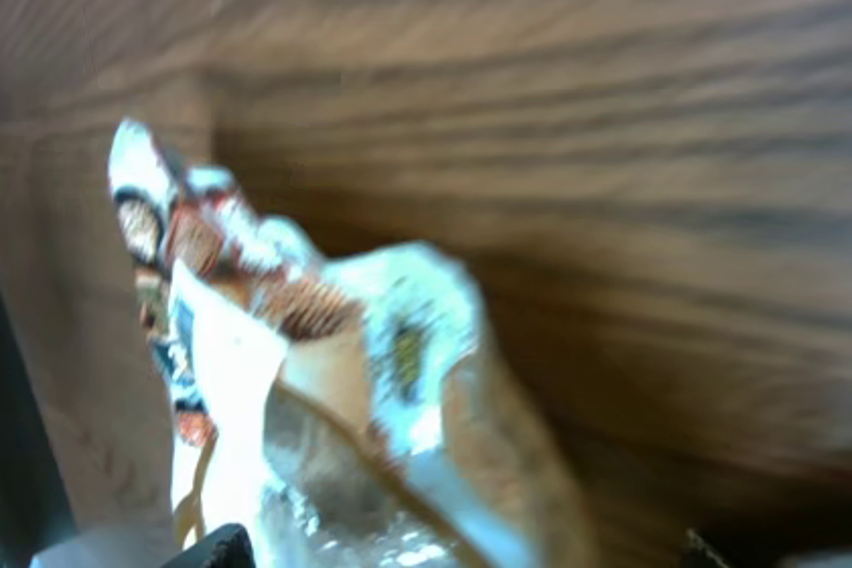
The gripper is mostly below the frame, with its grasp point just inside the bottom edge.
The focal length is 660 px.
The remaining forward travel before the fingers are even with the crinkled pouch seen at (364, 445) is 16 mm.
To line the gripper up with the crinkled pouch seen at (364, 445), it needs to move 16 mm left.
